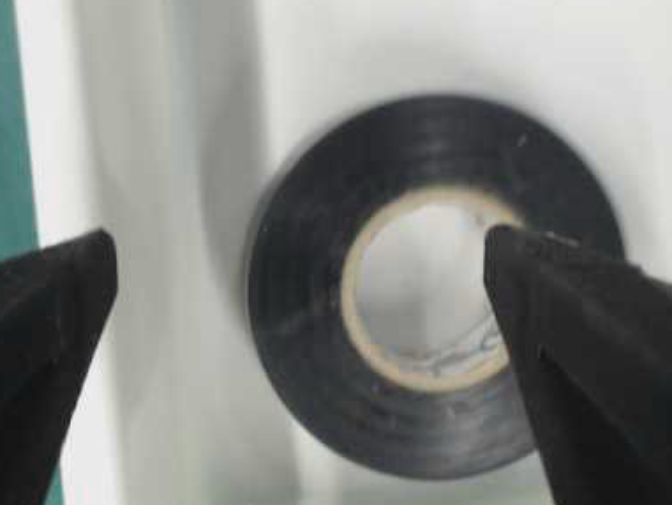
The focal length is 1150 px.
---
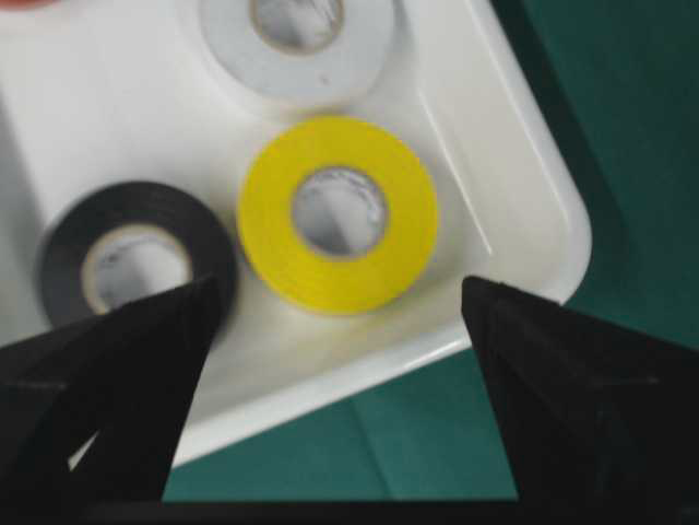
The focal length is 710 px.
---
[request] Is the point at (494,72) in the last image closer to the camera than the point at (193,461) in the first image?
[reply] Nope.
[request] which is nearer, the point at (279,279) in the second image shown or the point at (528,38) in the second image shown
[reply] point at (279,279) in the second image shown
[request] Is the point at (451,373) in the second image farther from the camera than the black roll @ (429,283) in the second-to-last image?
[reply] Yep.
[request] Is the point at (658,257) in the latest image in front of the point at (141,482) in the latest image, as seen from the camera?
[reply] Nope.
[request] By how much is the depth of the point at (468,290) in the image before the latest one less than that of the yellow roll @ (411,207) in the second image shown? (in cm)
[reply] 3.9
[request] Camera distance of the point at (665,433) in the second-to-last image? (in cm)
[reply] 9.6
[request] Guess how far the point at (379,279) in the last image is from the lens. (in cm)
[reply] 26.0
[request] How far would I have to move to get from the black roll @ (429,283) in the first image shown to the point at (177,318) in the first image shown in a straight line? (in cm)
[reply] 5.0
